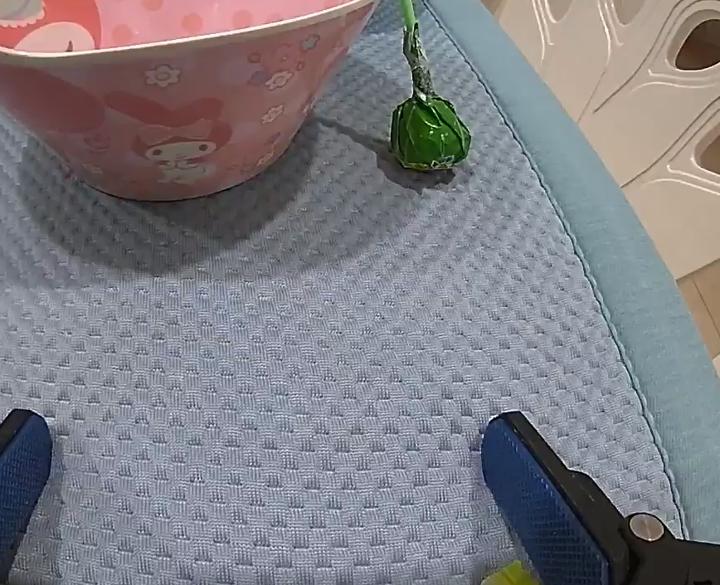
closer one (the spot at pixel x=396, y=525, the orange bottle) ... Orange bottle not found.
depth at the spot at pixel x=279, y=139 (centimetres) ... 12.9
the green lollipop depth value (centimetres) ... 14.3
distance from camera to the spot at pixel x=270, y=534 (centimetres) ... 8.6
